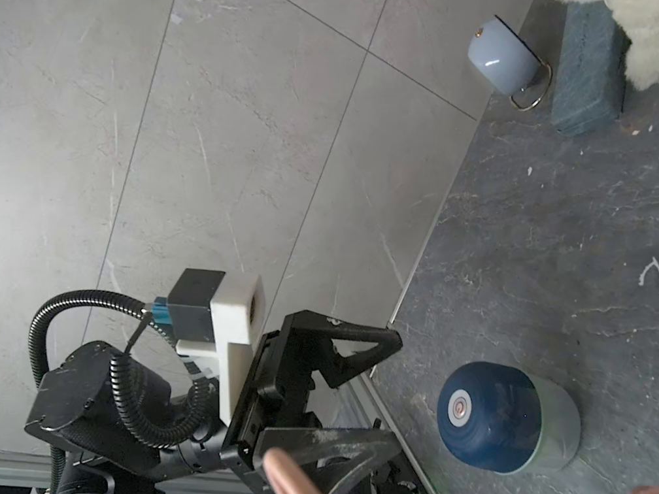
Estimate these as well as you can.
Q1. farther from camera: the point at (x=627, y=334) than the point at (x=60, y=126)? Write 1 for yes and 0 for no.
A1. 0

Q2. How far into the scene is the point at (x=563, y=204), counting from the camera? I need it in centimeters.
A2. 46.3 cm

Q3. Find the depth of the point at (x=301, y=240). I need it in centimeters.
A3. 74.4 cm

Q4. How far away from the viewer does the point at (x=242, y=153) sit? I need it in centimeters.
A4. 69.0 cm

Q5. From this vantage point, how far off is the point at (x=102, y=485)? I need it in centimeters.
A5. 31.6 cm

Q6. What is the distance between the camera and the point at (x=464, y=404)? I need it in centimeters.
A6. 35.6 cm

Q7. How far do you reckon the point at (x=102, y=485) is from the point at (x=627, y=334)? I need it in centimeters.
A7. 43.1 cm

